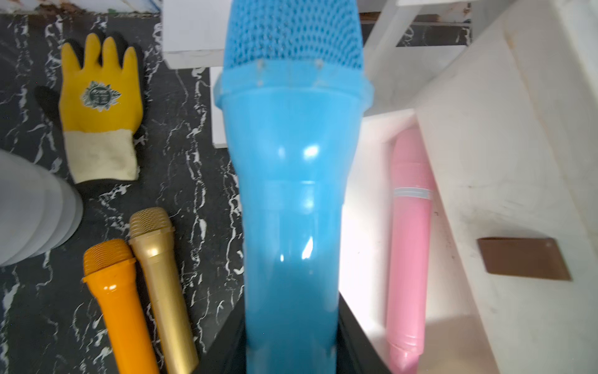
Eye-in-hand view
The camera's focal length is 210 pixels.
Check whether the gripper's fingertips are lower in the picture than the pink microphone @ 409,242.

yes

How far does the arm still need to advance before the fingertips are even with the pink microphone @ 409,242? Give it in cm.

9.5

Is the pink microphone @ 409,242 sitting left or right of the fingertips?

right

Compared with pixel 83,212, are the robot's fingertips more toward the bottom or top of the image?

bottom

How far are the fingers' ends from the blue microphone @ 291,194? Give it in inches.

2.3

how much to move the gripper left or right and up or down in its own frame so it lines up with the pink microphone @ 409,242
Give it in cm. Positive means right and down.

[11.4, 5.3]

